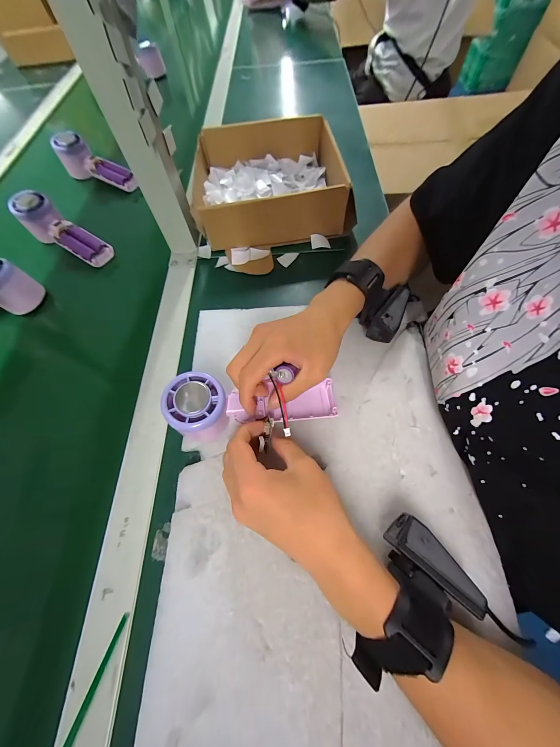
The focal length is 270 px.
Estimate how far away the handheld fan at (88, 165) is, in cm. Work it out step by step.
Opposite edges: (51, 137), (131, 192)
Actual size ≈ 17.9 cm
Apparent size = √((131 − 51)² + (192 − 137)²) = 97 px
Distance from the camera = focal length × actual size / apparent size = 270 × 17.9 / 97 = 49.8 cm
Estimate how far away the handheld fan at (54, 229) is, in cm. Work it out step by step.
Opposite edges: (12, 195), (104, 265)
Actual size ≈ 18.5 cm
Apparent size = √((104 − 12)² + (265 − 195)²) = 116 px
Distance from the camera = focal length × actual size / apparent size = 270 × 18.5 / 116 = 43.1 cm
